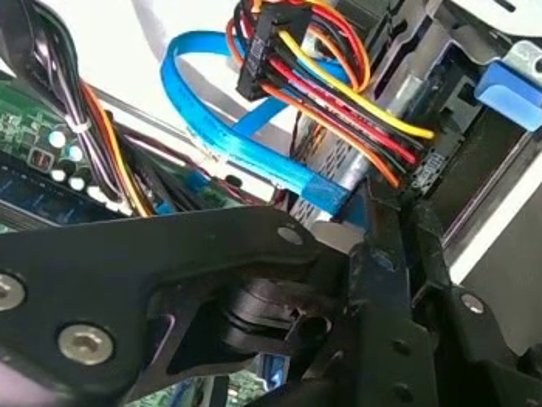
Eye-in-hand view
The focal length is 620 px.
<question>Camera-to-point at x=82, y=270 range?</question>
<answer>approx. 0.085 metres</answer>
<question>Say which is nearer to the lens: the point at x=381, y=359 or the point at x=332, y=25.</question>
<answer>the point at x=381, y=359</answer>
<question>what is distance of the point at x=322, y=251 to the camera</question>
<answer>approx. 0.120 metres</answer>
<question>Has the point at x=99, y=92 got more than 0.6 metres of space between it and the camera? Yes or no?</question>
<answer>no</answer>
